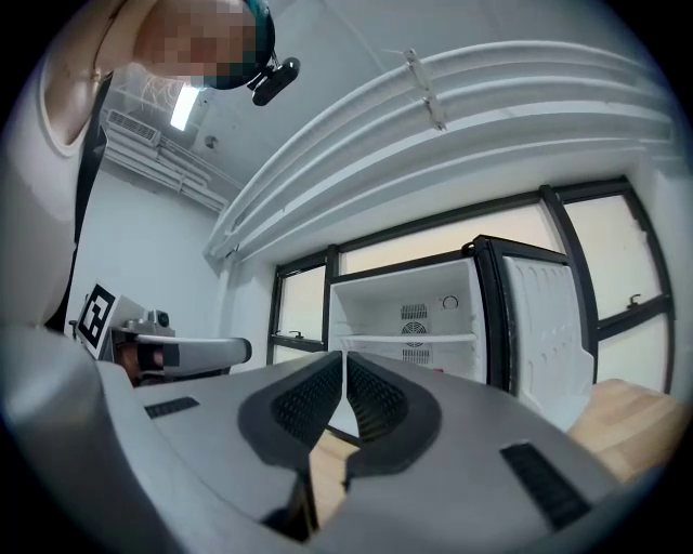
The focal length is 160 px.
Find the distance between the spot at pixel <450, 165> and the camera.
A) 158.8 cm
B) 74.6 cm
B

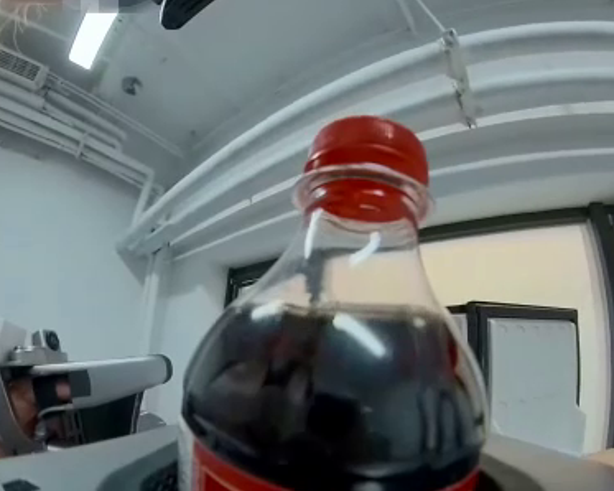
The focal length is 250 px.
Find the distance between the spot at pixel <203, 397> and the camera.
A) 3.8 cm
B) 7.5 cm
B

